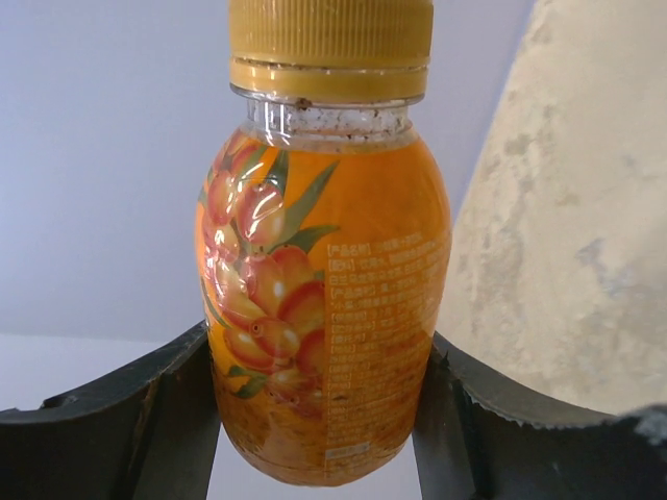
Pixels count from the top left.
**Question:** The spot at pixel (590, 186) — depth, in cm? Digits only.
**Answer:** 36.1

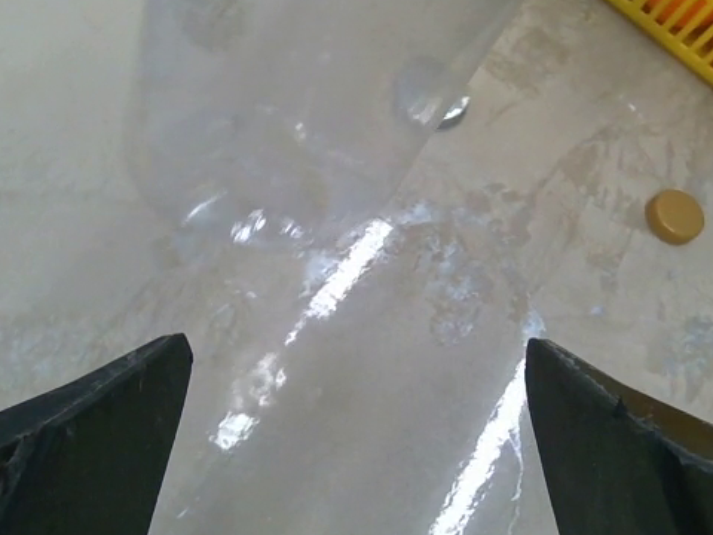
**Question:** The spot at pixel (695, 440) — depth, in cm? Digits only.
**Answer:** 8.1

